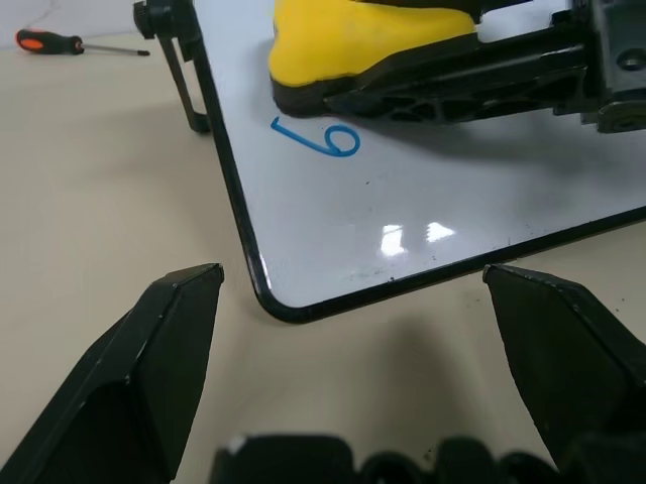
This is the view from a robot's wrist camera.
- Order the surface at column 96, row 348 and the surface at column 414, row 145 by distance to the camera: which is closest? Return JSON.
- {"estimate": "surface at column 96, row 348"}
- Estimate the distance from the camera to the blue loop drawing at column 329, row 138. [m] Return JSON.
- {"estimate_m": 0.140}
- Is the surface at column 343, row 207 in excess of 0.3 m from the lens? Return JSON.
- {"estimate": false}
